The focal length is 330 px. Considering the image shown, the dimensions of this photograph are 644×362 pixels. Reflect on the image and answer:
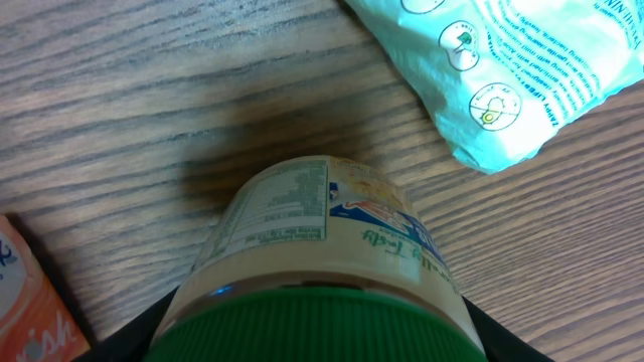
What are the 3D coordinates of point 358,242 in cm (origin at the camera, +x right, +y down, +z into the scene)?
(0.8, 1.2, 6.4)

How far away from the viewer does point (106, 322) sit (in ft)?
0.406

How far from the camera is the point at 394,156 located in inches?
4.85

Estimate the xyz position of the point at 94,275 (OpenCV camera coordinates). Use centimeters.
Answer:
(-8.2, 3.5, 11.8)

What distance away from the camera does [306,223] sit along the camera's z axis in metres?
0.069

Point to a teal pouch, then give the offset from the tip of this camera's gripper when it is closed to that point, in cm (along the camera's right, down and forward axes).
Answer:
[513,69], offset (5.3, -6.5, -0.7)

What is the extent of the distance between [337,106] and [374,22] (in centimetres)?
2.9

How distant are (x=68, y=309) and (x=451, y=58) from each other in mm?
156

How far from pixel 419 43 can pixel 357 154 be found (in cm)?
4.4

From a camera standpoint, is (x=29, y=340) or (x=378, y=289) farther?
(x=29, y=340)

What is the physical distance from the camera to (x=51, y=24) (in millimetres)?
95

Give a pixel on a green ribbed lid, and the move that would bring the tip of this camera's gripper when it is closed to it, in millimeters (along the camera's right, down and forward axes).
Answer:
(317, 322), offset (0, -13, -45)

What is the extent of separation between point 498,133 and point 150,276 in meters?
0.128

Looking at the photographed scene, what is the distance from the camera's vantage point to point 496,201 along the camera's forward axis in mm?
135

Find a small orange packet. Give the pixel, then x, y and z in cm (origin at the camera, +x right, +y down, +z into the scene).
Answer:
[24,301], at (-8.9, 3.7, 9.8)

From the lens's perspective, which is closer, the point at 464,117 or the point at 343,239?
the point at 343,239

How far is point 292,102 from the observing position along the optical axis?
112mm

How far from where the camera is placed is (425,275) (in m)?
0.065

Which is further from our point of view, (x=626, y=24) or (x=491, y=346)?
(x=626, y=24)

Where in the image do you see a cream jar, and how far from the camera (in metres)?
(322, 226), 0.068 metres

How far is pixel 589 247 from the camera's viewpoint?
0.492ft
